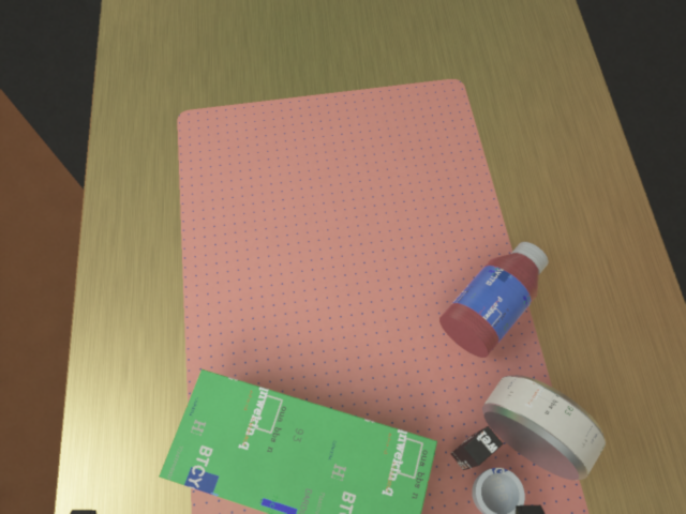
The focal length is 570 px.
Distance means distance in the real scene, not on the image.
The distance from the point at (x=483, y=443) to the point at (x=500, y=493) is 0.07 meters.
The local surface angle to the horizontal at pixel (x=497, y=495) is 0 degrees.
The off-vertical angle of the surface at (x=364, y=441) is 90 degrees.
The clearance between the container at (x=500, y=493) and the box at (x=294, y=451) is 0.04 meters.
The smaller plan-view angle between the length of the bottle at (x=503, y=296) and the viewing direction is 43 degrees.
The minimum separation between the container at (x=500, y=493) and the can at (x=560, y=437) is 0.02 meters.
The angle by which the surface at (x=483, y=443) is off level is 0 degrees.
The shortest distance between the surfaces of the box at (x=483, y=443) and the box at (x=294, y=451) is 0.02 meters.
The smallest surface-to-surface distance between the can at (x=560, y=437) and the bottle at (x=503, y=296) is 0.02 meters.
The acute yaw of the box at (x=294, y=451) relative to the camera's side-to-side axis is 17 degrees.
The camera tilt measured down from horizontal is 66 degrees.
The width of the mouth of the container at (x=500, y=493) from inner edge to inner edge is 0.03 meters.
